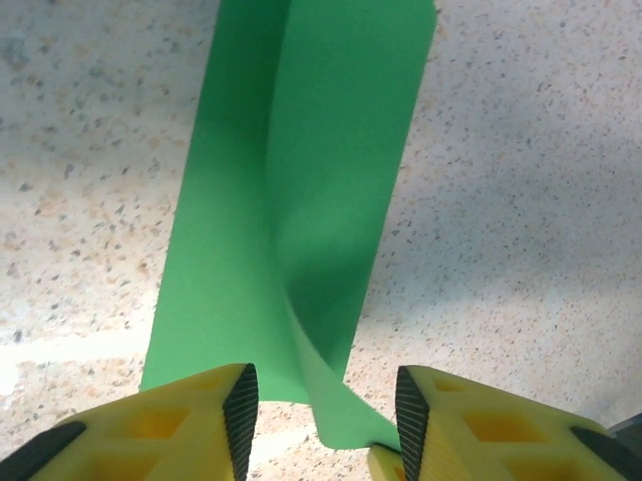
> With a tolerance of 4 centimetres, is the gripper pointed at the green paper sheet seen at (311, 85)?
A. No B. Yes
A
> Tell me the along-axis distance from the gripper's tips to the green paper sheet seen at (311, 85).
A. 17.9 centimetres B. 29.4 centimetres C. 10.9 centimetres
C
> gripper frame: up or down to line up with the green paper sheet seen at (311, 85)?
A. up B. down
A
